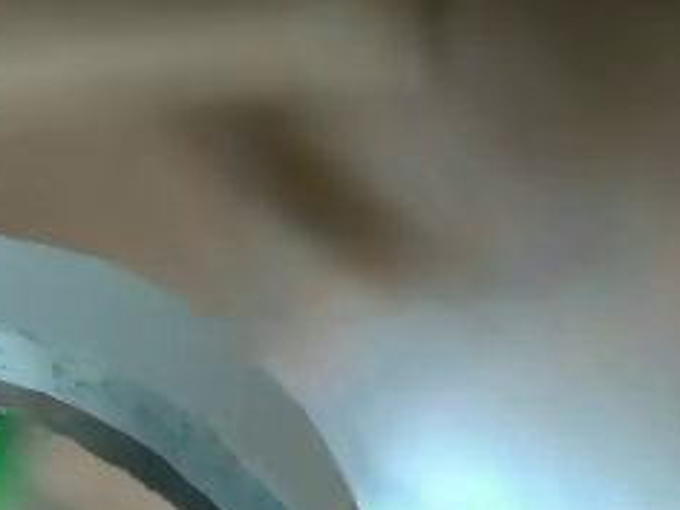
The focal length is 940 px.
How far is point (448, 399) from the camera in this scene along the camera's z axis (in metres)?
0.22

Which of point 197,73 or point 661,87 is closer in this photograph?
point 661,87

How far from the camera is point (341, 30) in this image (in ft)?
0.72

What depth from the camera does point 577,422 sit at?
0.21m

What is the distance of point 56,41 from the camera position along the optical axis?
9.46 inches

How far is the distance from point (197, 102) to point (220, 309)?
2.03 inches

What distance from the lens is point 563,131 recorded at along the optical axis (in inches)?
8.24

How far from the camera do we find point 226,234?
0.23 metres

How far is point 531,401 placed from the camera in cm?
21.7

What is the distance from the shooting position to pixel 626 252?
8.19 inches

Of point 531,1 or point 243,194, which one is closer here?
point 531,1

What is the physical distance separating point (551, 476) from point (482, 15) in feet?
0.35

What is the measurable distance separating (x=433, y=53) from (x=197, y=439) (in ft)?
0.52

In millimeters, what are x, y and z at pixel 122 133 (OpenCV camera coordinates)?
(-54, -30, 238)

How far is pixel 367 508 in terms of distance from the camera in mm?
231

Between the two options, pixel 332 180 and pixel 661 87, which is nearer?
pixel 661 87

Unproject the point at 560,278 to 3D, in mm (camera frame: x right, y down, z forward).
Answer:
(51, 5, 213)

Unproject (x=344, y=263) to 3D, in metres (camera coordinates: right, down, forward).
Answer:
(0.001, 0.002, 0.226)

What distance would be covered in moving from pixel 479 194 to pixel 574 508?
7.7 centimetres

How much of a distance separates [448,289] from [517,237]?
0.067 ft

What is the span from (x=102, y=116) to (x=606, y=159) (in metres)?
0.12
